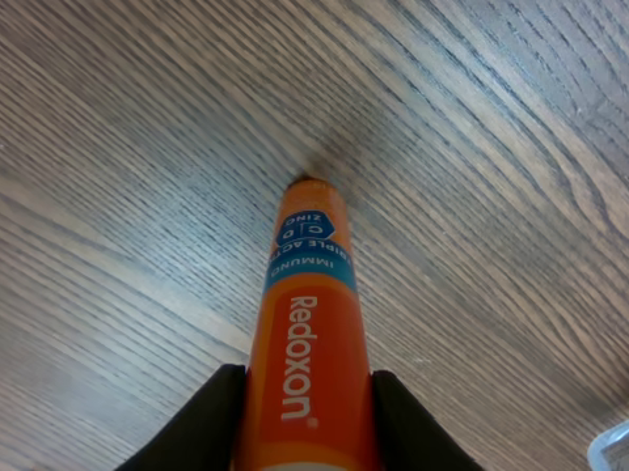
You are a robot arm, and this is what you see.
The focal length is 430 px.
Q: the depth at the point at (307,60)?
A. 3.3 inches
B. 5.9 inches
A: B
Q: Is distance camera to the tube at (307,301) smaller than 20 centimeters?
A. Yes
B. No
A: A
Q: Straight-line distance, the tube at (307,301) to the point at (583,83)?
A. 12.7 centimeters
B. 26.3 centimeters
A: A
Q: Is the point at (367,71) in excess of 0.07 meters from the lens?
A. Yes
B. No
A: A
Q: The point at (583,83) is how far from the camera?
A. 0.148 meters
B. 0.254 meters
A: A
